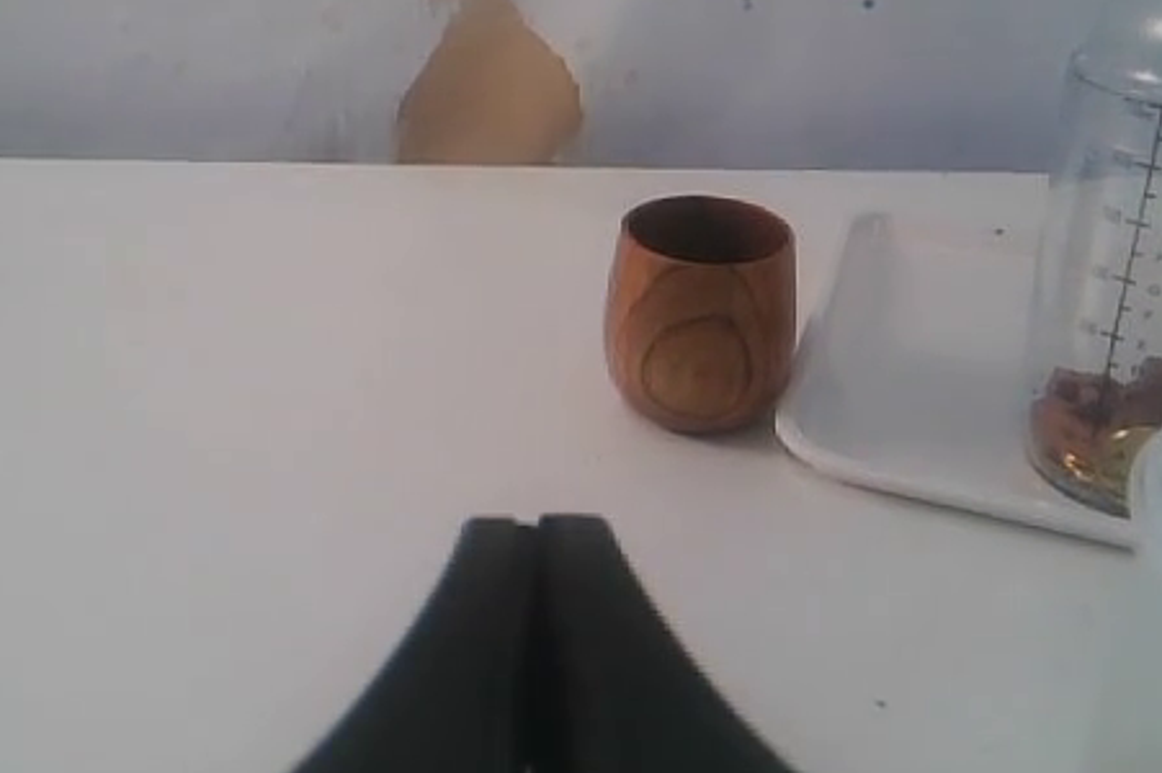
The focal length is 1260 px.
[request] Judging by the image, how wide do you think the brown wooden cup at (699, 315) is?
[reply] Approx. 6.1 centimetres
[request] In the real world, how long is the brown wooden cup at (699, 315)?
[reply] Approx. 8.6 centimetres
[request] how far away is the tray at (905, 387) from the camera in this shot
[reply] Approx. 44.9 centimetres
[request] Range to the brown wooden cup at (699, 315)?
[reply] Approx. 39.9 centimetres
